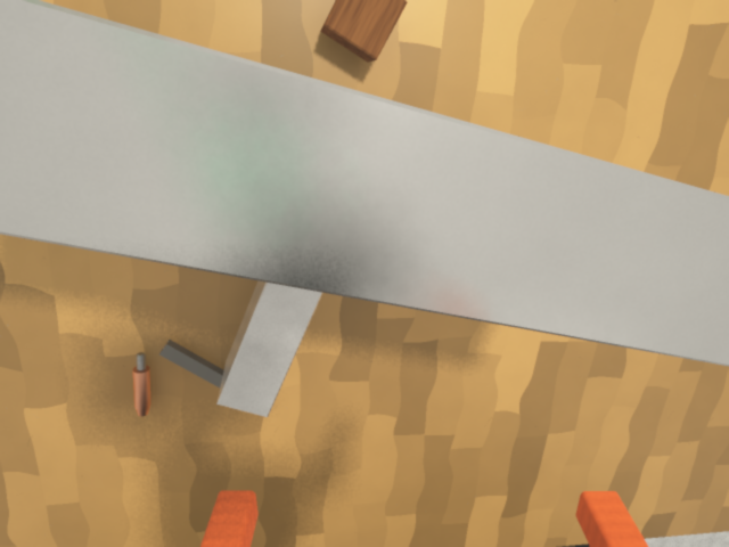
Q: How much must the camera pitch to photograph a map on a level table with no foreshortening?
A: 23°.
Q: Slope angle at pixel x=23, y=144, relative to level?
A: 0°.
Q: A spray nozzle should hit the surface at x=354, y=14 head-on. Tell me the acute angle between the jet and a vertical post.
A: 0°.
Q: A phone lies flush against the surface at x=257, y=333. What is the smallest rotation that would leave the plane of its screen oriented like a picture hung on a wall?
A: 90°.
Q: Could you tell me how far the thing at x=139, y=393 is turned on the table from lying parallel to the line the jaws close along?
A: 83°.
